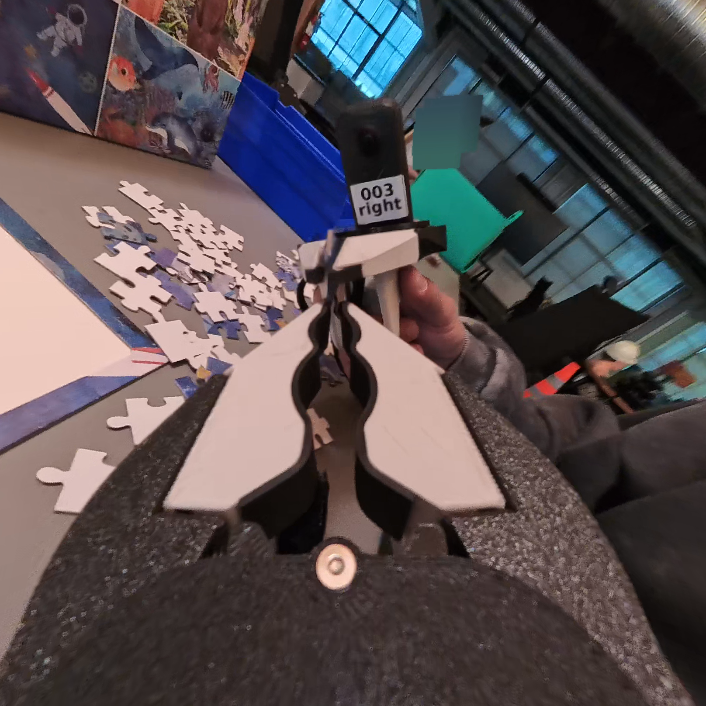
**Question:** Is the camera more than 3.4 centimetres away from pixel <400, 456>? Answer yes or no.
**Answer:** yes

**Question:** Is the camera more than 49 centimetres away from the puzzle board seen at <35, 237>? Answer yes or no.
**Answer:** no

**Question:** Is the camera more than 60 centimetres away from the upright picture box seen at <81, 32>? Answer yes or no.
**Answer:** no

**Question:** Is the camera more than 680 centimetres away from pixel <647, 396>? Answer yes or no.
**Answer:** no

**Question:** Is the camera more than 12 centimetres away from pixel <86, 626>? Answer yes or no.
**Answer:** no

